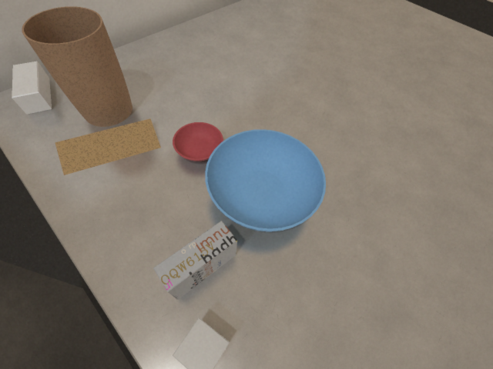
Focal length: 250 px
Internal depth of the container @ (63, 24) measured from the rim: 14.3 centimeters
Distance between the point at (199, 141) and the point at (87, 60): 18.7 centimeters
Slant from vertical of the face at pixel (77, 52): 0°
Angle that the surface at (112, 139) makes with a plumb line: 73°
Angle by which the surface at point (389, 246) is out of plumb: 90°
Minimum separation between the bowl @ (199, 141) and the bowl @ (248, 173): 1.4 centimeters
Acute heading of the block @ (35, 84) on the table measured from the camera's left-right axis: 66°
